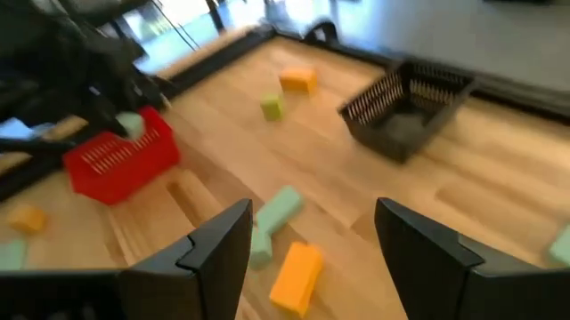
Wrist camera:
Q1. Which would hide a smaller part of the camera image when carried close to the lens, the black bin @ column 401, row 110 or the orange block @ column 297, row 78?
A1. the orange block

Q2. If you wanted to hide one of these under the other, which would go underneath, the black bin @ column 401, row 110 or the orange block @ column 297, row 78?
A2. the orange block

